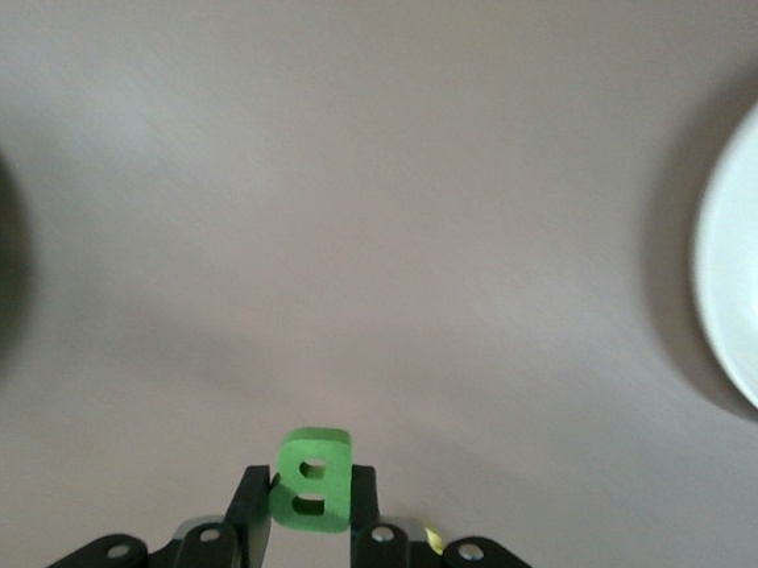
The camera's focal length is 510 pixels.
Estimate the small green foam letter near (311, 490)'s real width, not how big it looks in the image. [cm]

2.2 cm

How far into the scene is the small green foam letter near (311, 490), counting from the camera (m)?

0.151 m

